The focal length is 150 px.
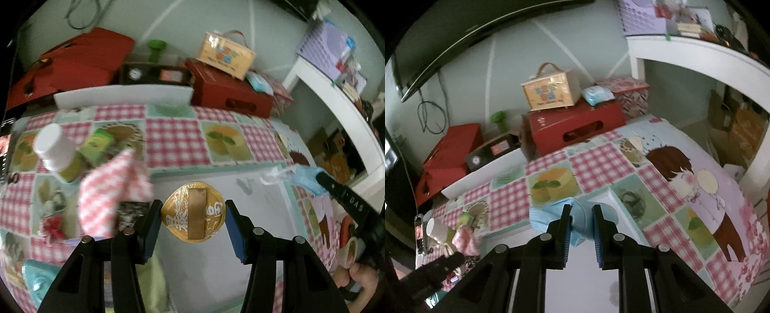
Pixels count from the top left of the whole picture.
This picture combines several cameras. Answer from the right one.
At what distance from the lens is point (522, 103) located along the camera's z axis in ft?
1.964

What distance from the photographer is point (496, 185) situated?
373 millimetres

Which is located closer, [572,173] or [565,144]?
[572,173]

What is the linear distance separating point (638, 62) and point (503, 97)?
0.637 metres

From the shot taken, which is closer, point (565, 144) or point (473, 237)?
point (473, 237)

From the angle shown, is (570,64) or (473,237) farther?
(570,64)

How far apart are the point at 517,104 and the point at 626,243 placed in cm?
69.9

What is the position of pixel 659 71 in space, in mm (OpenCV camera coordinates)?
(479, -598, 654)

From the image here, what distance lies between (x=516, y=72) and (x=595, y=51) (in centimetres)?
37.5

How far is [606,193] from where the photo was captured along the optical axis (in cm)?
27.6

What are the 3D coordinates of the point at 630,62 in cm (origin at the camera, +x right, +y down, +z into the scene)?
(26.7, -56.7, 60.0)

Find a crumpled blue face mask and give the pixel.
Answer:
(551, 214)

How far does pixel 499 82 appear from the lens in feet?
1.624

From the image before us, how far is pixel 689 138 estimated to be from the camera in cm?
33.1

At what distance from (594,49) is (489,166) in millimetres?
664

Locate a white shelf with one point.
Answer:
(697,55)

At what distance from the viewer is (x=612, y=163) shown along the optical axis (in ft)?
1.117

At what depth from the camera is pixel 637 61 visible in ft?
1.663

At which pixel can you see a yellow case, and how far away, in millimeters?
(551, 89), 474 millimeters

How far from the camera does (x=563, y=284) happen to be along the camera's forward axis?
18.5 centimetres
